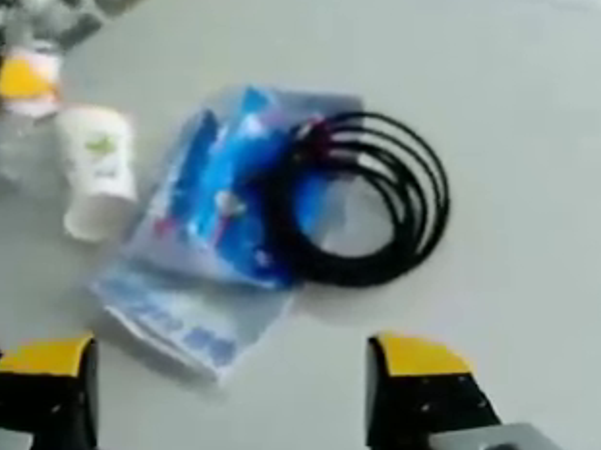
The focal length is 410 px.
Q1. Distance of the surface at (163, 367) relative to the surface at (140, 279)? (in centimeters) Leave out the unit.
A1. 5.4

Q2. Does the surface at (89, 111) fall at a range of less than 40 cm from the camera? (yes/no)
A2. Yes.

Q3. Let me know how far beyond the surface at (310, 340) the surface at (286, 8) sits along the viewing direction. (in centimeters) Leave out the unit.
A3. 24.6

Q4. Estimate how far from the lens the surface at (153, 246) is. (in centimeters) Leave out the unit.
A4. 22.3

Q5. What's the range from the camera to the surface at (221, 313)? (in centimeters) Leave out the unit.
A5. 21.5

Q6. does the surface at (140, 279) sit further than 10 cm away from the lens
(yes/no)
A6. Yes.

